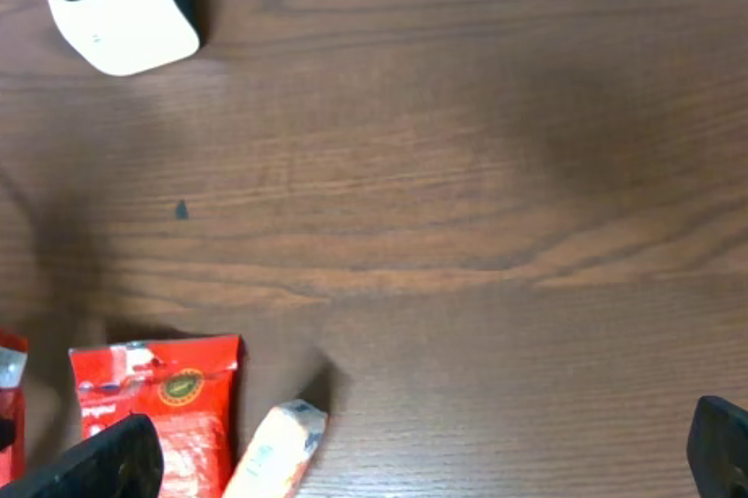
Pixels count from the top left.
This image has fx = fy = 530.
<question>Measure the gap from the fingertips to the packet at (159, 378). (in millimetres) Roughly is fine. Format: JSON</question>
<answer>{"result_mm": 305}</answer>
